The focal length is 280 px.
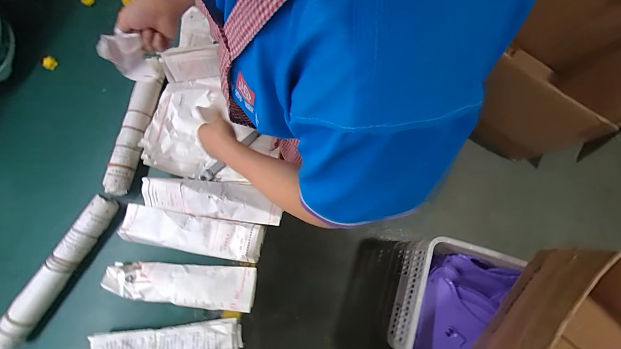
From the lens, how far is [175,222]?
1.839 feet

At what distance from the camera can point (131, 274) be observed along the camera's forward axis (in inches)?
21.68

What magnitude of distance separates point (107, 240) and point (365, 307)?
97.8cm

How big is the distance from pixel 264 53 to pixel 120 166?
1.762 ft

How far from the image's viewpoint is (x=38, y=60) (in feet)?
2.246

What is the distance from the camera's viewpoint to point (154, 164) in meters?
0.592

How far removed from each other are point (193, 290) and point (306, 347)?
0.802 m

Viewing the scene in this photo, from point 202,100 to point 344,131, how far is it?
1.907 feet

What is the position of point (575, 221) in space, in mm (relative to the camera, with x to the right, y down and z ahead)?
(1297, 230, 1374)

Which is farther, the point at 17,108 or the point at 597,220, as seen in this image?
the point at 597,220

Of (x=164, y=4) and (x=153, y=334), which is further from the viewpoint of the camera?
(x=153, y=334)

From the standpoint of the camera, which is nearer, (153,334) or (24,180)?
(153,334)

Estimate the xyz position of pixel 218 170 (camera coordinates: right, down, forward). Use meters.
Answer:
(-0.206, -0.009, 0.630)

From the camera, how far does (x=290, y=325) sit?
116.5cm

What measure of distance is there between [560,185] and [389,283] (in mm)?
1049

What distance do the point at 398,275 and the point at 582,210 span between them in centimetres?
104.4

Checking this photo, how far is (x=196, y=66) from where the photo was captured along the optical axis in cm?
63.2

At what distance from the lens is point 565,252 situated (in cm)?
78.9

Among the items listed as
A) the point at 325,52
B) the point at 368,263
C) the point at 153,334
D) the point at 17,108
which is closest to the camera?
the point at 325,52

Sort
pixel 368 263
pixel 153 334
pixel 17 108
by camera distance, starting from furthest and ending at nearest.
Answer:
pixel 368 263
pixel 17 108
pixel 153 334

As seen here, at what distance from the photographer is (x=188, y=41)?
0.681 meters

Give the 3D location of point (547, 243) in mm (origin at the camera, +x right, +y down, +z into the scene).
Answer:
(1154, 338, 1366)

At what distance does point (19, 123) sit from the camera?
0.667 metres
